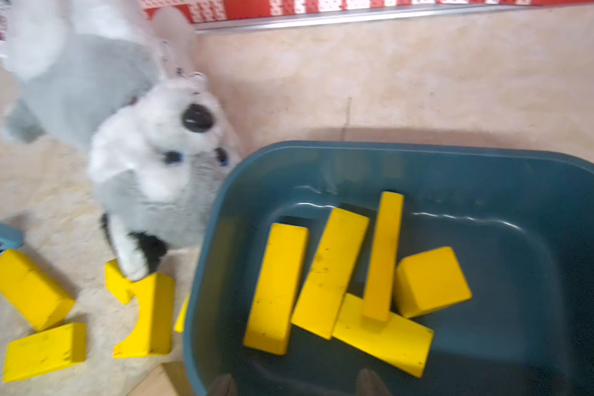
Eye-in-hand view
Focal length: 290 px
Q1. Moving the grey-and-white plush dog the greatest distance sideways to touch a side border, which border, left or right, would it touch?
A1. right

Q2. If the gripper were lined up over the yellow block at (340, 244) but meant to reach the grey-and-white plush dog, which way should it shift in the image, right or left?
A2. left

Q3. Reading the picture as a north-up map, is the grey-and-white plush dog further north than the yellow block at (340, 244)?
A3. yes

